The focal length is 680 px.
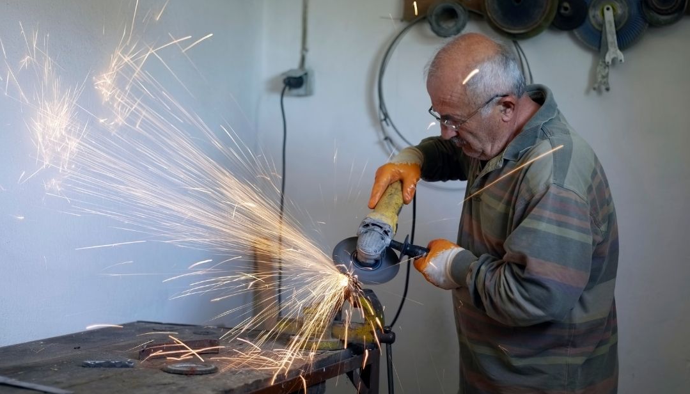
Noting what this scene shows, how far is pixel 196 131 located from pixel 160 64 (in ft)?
1.38

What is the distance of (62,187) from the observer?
2.39 metres

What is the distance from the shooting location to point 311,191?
151 inches

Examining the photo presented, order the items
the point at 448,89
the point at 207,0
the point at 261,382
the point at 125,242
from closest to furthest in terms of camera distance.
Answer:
the point at 261,382, the point at 448,89, the point at 125,242, the point at 207,0

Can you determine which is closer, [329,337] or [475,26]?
[329,337]

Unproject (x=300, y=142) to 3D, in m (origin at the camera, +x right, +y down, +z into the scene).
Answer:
(-0.25, -0.31, 3.83)

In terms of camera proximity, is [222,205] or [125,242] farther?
[222,205]

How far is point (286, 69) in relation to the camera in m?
3.85

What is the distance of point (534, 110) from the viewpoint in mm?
2268

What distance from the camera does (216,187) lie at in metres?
3.39

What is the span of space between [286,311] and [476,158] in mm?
1750

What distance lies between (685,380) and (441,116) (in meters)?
1.93

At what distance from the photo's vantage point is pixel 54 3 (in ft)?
7.64

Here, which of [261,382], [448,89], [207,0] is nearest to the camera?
[261,382]

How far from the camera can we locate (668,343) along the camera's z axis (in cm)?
320

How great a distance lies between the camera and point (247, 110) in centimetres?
380

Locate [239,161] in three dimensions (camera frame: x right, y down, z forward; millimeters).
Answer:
(-578, -194, 3709)

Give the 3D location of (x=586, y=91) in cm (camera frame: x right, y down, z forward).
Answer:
(117, -51, 330)

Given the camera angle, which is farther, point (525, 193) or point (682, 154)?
point (682, 154)

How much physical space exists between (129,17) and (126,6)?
0.14 feet

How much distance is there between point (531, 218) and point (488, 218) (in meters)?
0.30

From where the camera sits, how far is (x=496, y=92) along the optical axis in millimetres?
2137

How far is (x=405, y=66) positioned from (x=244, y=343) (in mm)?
1937
